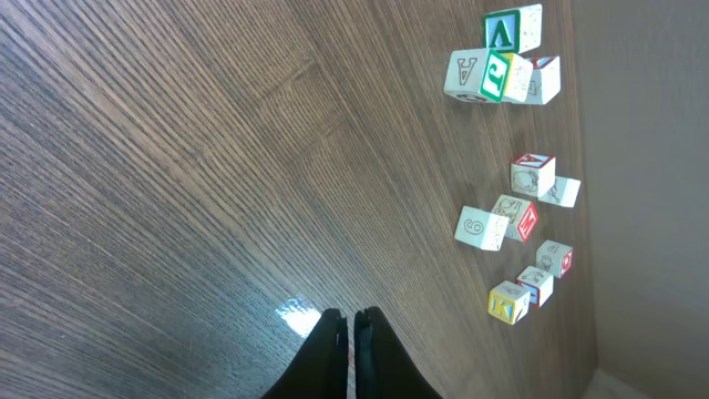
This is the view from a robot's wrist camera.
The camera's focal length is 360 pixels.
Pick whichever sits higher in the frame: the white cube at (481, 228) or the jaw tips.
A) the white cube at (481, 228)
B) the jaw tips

A) the white cube at (481, 228)

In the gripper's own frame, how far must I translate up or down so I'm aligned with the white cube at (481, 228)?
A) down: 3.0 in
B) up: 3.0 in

A) down: 3.0 in

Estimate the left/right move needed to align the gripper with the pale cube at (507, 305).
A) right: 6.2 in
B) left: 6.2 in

A) right: 6.2 in

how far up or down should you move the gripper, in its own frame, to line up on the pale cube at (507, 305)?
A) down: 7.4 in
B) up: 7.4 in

A) down: 7.4 in

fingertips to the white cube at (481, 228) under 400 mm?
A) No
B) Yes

B) Yes

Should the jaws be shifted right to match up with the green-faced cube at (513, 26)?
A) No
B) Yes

B) Yes

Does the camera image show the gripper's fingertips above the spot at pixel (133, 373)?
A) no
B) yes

B) yes

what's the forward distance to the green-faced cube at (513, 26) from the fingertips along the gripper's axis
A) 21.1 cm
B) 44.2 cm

A) 21.1 cm

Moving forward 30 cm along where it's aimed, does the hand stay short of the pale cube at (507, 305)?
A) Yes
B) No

B) No

